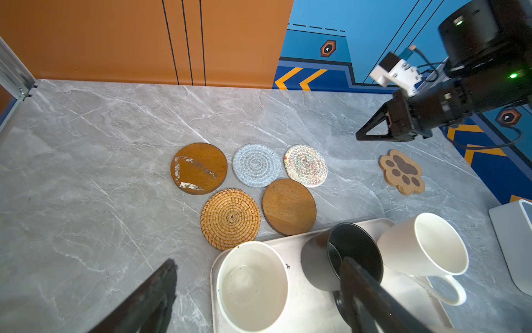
Sideways move to line up with the white cup at pixel <407, 252>, please. Use millimetres.

right by 233 millimetres

Would you say the black cup at pixel <346, 241> is left or right of the gripper?

right

Tell the distance of the fingers tips to the rattan coaster at pixel <230, 213>. Use millimetres.

about 259 millimetres

would 80 millimetres of forward travel leave the gripper short of the black cup at pixel <346, 241>
Yes or no?

yes

